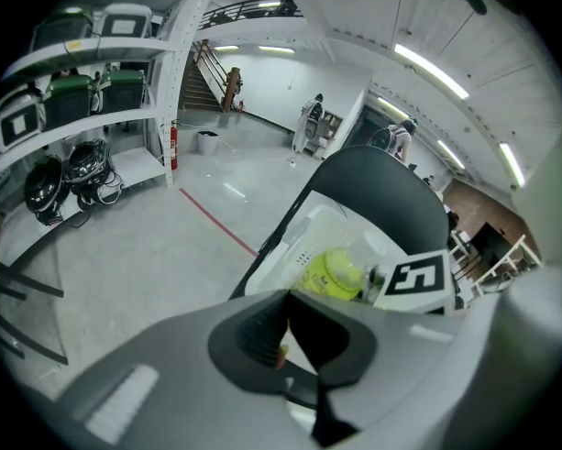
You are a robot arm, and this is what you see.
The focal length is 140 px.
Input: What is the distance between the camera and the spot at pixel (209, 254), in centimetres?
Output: ~73.8 cm.
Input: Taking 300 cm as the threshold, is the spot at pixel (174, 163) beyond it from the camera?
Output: No.
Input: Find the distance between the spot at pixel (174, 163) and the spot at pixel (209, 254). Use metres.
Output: ~1.034 m.
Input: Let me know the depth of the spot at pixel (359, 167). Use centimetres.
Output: ~29.6 cm.
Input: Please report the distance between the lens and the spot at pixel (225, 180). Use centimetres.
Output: ~128.5 cm.
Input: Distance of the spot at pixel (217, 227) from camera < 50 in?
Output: Yes.
